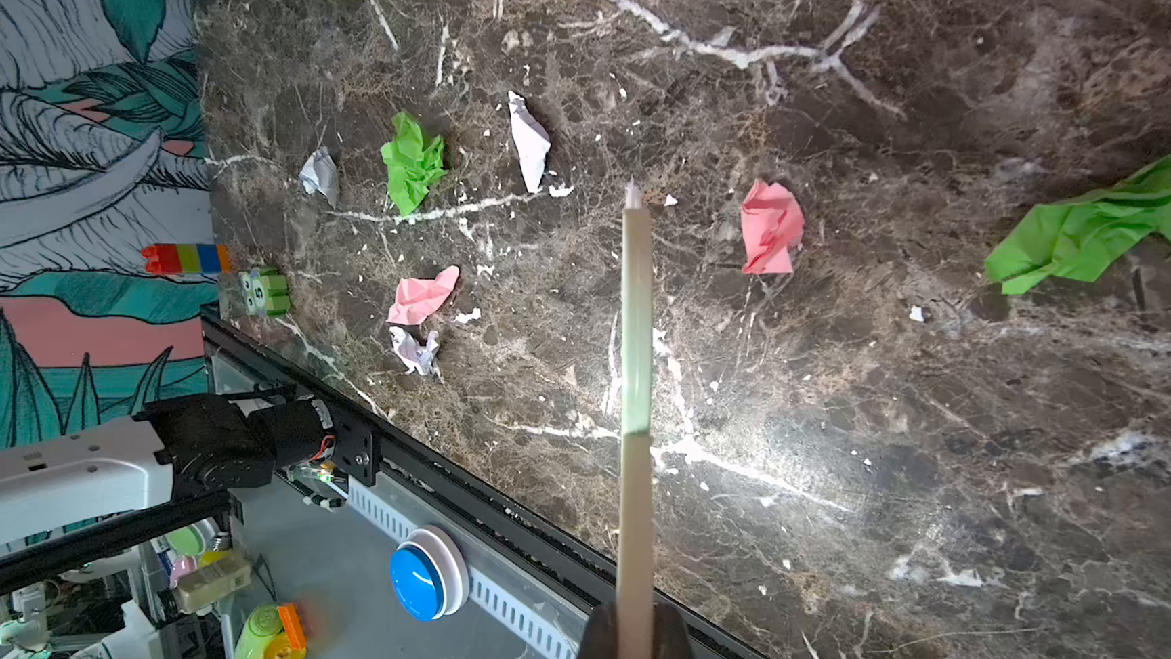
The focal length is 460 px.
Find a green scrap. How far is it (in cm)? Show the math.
Position in the image: (1078, 234)
Edges: (1086, 193), (1113, 261)
Span in pixels = sqrt((1113 - 1086)**2 + (261 - 193)**2) = 73 px
Real span ~ 2.8 cm
Distance = focal length * real span / span in pixels = 460 * 2.8 / 73 = 17.6 cm
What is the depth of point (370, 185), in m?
0.423
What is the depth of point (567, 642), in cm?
39.9
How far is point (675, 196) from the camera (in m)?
0.282
